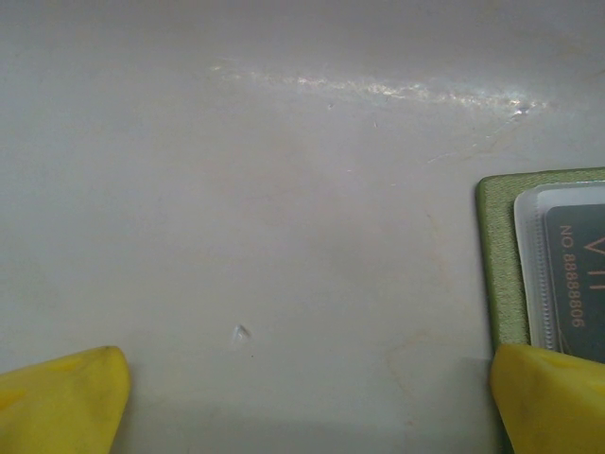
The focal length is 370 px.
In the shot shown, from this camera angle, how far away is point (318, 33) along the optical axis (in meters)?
0.111

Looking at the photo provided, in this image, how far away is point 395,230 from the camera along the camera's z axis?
10.3 centimetres

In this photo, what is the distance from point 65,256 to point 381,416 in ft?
0.319

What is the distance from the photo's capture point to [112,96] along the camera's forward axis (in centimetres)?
10.9

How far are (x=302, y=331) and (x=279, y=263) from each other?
19 millimetres

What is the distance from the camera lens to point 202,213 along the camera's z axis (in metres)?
0.105

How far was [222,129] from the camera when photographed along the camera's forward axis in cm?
10.8

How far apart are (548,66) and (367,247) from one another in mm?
76

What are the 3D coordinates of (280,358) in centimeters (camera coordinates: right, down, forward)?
(-0.6, 3.6, 10.0)

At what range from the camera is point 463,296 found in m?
0.101

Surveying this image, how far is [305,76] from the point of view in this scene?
10.9cm

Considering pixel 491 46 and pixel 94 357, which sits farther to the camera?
pixel 491 46

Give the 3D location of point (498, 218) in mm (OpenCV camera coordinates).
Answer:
(54, -2, 103)

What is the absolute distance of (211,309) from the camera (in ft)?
0.333

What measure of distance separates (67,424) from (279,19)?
116 mm

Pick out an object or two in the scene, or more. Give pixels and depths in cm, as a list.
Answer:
- worktop [284,188]: 10.5 cm
- card holder [498,254]: 10.2 cm

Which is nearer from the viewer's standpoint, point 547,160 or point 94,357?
point 94,357
